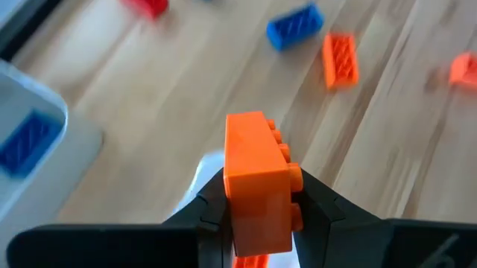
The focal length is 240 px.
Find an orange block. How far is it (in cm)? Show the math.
Location: (256, 182)
Endpoints: (225, 187), (302, 178)
Apparent size = √((302 − 225)² + (187 − 178)²) = 78 px
Physical size ≈ 2.5 cm
Distance from the camera = focal length × physical size ÷ apparent size = 240 × 2.5 ÷ 78 = 7.7 cm
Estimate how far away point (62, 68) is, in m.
0.288
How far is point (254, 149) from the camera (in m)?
0.091
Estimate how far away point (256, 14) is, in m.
0.320
